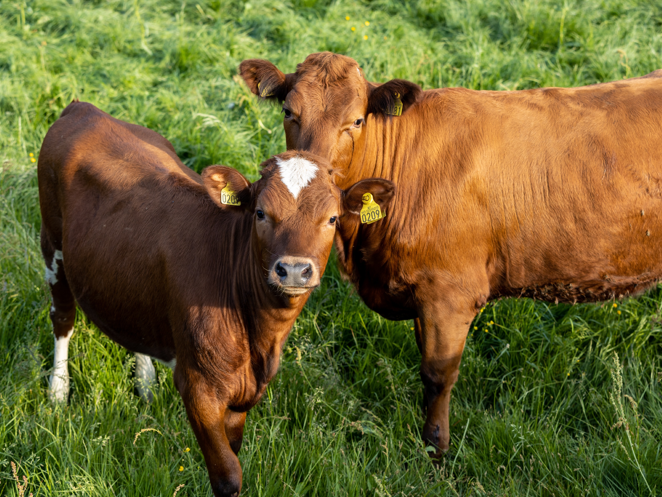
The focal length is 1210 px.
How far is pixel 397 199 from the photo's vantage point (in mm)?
8064

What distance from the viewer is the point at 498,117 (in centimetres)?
830

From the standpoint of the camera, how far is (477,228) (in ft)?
26.3

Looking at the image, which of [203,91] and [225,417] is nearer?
[225,417]

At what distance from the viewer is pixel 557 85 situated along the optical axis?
41.7ft

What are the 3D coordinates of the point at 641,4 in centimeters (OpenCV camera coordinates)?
(387, -304, 1516)

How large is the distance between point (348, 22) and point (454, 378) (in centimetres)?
784

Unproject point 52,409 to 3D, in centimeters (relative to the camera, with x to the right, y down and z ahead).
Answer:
(-186, 108, 812)

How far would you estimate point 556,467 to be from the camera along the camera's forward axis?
712cm

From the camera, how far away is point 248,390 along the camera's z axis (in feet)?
21.4

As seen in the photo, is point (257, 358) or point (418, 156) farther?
point (418, 156)

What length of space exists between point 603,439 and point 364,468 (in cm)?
198

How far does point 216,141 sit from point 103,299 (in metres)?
4.49

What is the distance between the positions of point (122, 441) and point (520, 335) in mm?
3303

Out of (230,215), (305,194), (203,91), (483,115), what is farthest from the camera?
(203,91)

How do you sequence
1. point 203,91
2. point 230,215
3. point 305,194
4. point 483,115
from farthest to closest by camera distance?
point 203,91 → point 483,115 → point 230,215 → point 305,194

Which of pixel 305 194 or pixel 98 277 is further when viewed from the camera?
pixel 98 277

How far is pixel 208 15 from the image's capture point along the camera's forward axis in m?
15.9

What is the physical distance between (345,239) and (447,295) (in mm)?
911

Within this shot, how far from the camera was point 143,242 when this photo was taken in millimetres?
7238

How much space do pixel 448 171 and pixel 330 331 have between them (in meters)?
2.00

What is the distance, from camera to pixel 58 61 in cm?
1452

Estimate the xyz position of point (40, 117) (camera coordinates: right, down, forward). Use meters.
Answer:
(-3.15, -1.42, 13.16)
